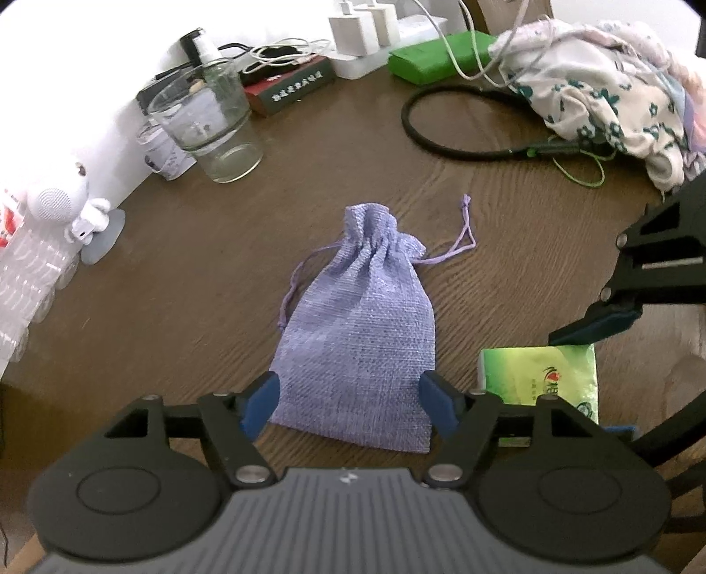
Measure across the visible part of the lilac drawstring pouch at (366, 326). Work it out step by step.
Real size ~ 13.0 cm
Edge pixels: (341, 439), (392, 215)
Size in the image = sqrt((392 - 341)**2 + (439 - 215)**2) = 230 px
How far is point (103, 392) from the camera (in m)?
0.221
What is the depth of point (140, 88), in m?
0.282
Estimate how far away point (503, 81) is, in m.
0.281
